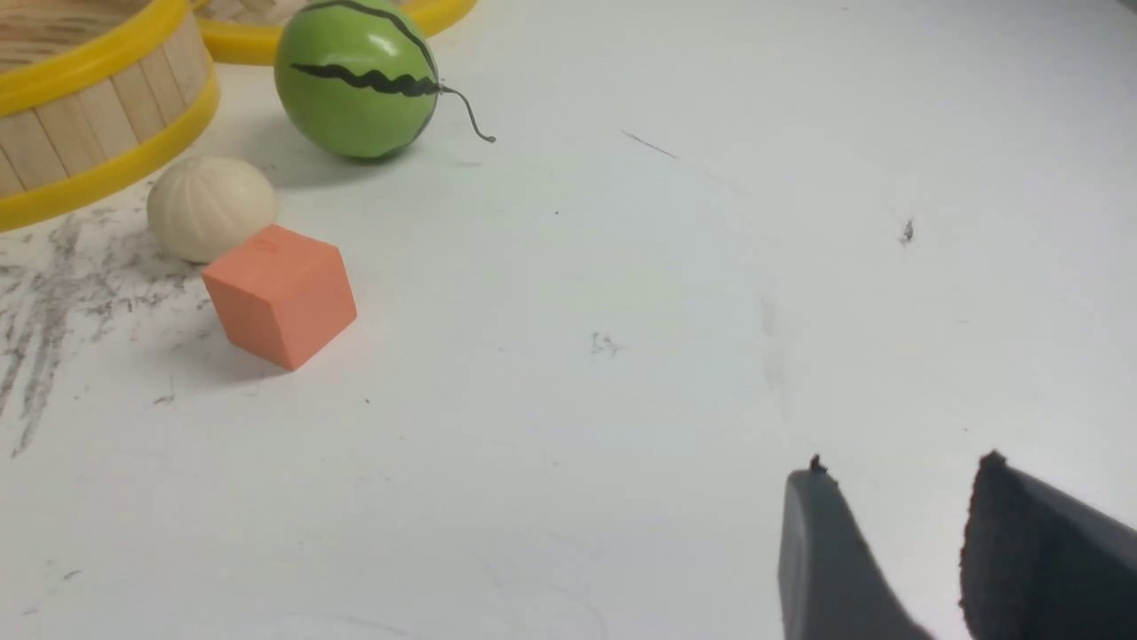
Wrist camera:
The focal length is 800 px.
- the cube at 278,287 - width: 0.053m.
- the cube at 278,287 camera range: 0.282m.
